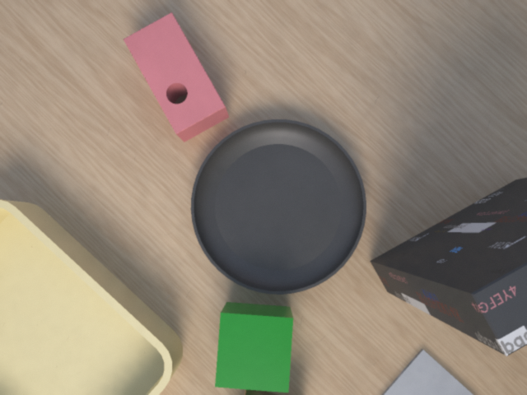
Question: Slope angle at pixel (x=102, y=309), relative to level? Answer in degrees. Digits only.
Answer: 0

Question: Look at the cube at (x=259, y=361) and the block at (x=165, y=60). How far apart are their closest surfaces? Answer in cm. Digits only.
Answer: 13.9

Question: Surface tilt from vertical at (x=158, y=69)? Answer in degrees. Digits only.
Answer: 90

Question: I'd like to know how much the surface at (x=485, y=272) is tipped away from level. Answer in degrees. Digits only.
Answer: 90

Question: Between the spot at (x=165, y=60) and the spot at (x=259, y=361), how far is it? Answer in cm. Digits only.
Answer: 23.9

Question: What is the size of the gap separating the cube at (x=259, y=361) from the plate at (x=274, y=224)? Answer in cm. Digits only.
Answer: 1.1

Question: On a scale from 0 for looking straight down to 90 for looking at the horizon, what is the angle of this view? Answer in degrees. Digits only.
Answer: 4

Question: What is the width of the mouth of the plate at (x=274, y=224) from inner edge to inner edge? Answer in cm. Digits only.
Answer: 13.6

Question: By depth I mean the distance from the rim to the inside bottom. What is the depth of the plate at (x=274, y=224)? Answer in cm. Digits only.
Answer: 1.5

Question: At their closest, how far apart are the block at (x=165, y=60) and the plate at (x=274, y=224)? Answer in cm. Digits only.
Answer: 1.6

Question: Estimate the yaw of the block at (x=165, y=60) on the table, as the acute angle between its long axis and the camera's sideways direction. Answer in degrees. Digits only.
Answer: 61

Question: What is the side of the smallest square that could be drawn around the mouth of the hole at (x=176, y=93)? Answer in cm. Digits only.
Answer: 1.7

